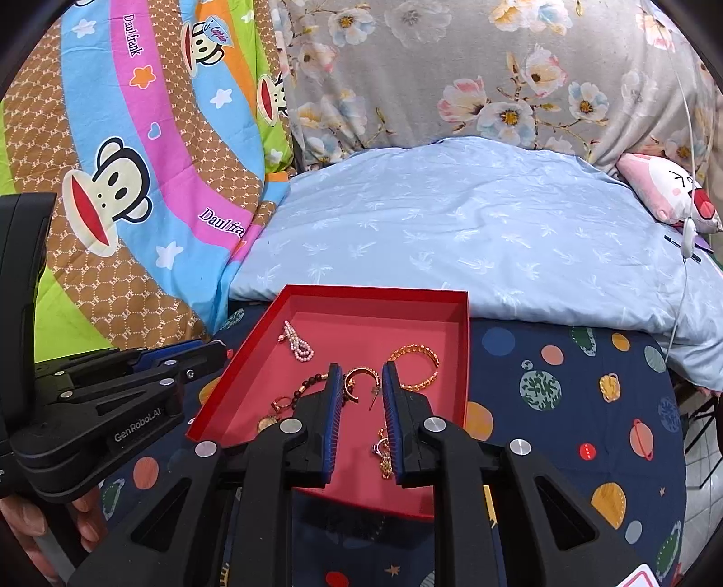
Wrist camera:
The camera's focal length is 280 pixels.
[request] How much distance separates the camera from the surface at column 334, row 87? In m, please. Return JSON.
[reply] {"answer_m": 0.799}
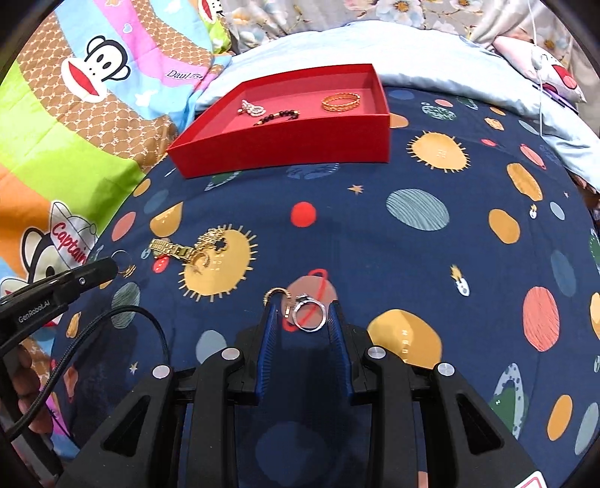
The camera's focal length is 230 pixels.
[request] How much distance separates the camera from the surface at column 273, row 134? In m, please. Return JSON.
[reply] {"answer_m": 0.190}
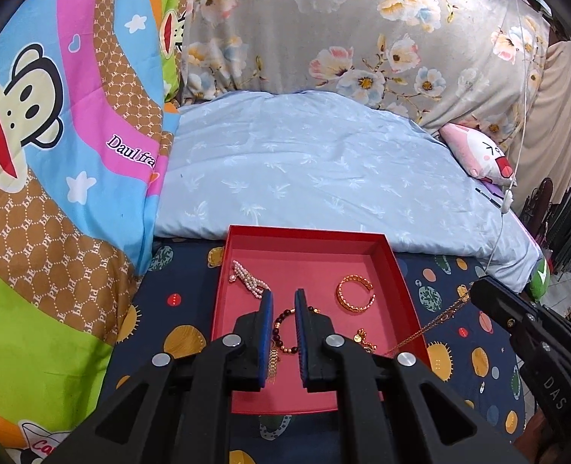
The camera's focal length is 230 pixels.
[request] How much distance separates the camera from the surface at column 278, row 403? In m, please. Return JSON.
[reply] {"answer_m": 0.202}
